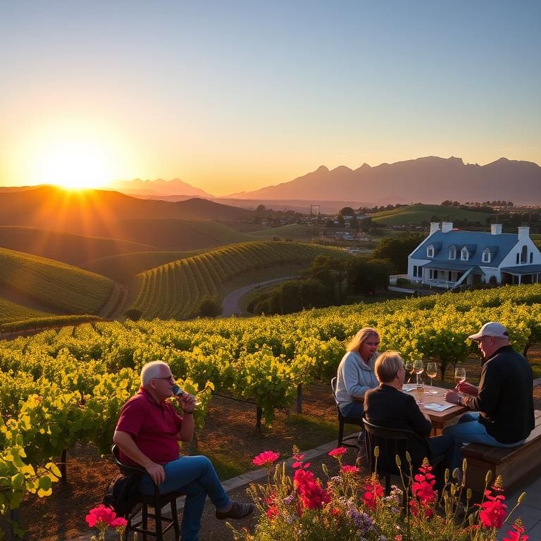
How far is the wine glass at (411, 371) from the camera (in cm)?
598.2
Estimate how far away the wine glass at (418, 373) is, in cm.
585.9
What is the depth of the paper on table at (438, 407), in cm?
556.1
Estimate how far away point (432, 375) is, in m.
5.867
